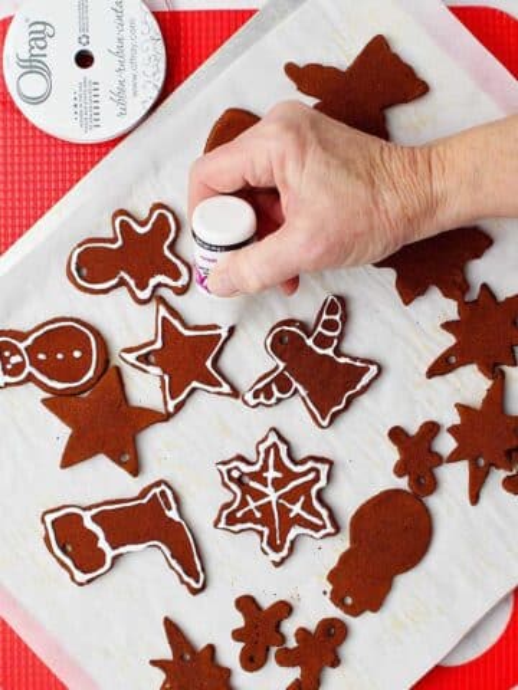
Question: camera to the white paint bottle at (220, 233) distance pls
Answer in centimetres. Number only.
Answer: 72.5

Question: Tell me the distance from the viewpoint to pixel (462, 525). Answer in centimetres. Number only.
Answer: 80.0

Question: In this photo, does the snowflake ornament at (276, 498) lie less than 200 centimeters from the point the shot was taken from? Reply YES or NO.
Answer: YES.

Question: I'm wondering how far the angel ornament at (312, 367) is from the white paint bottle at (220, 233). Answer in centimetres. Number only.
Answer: 10.7

